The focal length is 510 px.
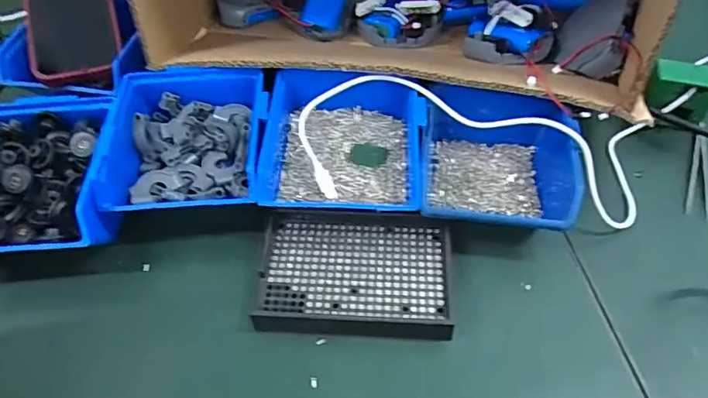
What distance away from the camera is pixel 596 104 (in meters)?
0.387

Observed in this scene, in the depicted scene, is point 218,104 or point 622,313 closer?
point 622,313

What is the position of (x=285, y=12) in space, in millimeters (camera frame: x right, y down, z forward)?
(-69, -187, 509)

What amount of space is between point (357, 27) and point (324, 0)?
0.136 feet

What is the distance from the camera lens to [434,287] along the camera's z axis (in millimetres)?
353

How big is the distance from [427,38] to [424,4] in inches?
1.31

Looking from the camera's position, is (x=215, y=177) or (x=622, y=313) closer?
(x=622, y=313)

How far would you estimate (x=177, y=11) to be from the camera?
465 millimetres

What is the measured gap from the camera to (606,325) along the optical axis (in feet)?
1.139

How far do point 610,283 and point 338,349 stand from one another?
0.205m

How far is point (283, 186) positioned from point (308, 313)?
0.105 m

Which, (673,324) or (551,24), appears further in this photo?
(551,24)

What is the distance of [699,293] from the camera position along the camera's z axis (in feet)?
1.200

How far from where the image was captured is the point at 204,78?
445mm

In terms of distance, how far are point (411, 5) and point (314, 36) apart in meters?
0.101

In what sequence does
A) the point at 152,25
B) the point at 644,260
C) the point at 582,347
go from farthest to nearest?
the point at 152,25 > the point at 644,260 > the point at 582,347

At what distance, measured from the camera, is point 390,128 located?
0.437 m

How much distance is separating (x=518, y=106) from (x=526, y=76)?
0.95 inches

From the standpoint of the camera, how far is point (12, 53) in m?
0.464

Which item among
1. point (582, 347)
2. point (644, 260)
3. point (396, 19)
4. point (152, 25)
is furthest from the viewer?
point (396, 19)

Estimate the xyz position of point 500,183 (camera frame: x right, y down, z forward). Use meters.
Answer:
(0.119, -0.012, 0.411)

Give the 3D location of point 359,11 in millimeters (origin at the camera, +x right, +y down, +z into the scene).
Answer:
(5, -184, 495)

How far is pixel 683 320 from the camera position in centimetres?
35.3
